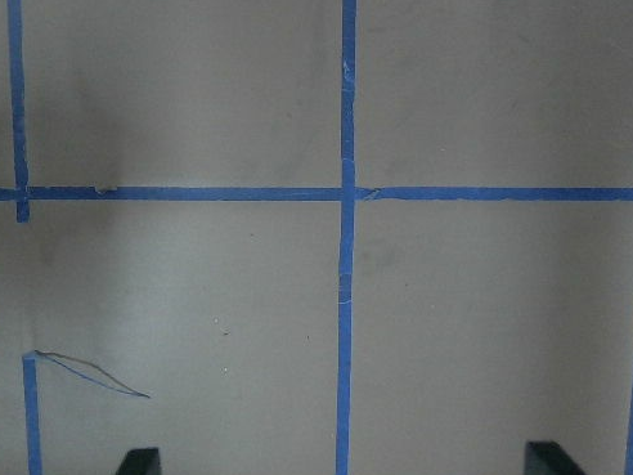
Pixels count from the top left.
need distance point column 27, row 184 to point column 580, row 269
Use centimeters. 43.0 cm.
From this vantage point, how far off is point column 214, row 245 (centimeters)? 45.7 cm.
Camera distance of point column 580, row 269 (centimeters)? 47.6 cm.
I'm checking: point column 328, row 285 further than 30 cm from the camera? Yes.
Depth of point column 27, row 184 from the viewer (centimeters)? 44.3 cm.
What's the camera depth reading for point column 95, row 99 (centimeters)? 43.8 cm.
